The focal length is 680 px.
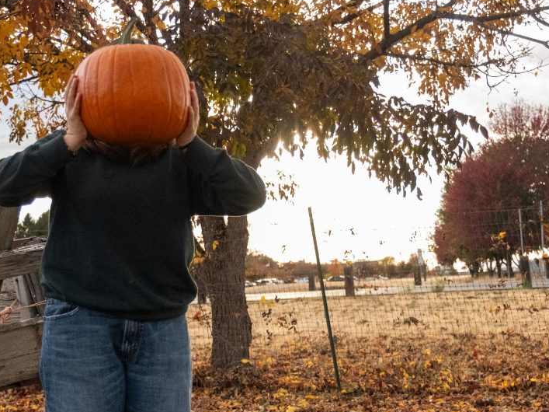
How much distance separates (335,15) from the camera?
778 centimetres

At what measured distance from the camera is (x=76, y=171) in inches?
77.7

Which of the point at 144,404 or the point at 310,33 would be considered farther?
the point at 310,33

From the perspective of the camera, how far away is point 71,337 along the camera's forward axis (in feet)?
6.09

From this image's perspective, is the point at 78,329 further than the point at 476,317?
No

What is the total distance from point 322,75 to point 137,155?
3.97 meters

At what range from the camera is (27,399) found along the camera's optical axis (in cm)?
794

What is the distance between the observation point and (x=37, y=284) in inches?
123

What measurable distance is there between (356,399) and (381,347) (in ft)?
8.98

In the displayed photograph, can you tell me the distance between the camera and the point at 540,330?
1017cm

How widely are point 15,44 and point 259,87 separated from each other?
2691 mm

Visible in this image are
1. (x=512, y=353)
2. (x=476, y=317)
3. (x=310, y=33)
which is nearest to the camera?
(x=310, y=33)

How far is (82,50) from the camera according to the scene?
22.0 ft

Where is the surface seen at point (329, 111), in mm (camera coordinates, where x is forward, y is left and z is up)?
(6505, -530, 911)

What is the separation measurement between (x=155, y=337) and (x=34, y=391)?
24.3 feet

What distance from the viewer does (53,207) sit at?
6.67 feet

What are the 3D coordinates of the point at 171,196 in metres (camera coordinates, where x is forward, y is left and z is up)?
(2.00, 0.31, 0.03)

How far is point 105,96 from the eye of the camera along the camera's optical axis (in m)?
2.09

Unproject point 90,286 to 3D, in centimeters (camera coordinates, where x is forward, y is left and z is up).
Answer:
(188, 51, -22)

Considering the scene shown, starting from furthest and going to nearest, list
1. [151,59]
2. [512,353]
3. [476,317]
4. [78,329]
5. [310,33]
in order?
[476,317]
[512,353]
[310,33]
[151,59]
[78,329]

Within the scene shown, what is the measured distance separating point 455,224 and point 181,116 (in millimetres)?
23259

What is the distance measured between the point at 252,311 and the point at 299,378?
254 inches

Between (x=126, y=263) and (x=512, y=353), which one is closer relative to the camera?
(x=126, y=263)
